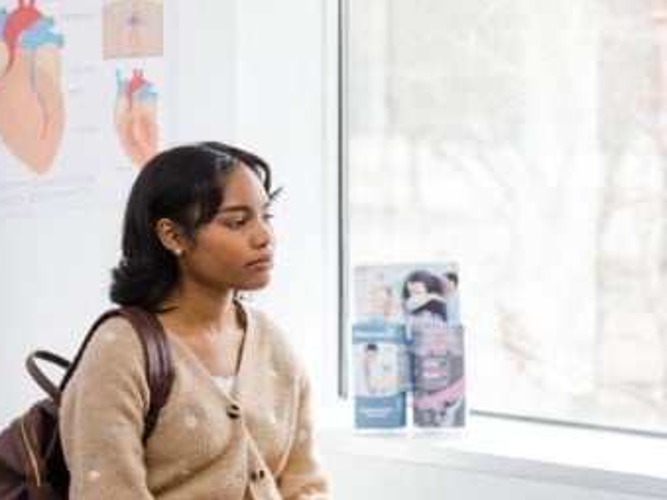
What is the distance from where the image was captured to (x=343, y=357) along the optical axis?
3623 millimetres

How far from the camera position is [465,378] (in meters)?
3.36

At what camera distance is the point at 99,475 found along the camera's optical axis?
2349mm

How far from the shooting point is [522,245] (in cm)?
344

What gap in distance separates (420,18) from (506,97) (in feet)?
0.74

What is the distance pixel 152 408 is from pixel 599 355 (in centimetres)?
117

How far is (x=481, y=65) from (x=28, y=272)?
3.15ft

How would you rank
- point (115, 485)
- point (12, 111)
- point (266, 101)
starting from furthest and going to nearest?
point (266, 101), point (12, 111), point (115, 485)

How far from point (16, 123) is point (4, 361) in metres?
0.35

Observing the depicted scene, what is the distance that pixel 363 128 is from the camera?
3600 millimetres

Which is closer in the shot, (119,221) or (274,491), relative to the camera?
(274,491)

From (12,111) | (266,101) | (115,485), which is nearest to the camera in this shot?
(115,485)

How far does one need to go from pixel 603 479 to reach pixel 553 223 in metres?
0.50

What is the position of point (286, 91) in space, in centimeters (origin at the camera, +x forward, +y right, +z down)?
(348, -8, -28)

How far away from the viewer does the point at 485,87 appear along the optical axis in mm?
3454

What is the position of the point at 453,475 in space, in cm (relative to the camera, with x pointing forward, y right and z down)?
(328, 20, 38)

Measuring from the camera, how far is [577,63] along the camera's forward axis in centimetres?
334

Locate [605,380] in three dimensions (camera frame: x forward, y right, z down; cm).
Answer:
(336, 47, 23)

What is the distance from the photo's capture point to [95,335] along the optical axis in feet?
7.97

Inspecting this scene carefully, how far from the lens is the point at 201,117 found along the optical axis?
3259 mm

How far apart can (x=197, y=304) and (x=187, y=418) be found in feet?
0.51

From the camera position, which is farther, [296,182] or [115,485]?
[296,182]
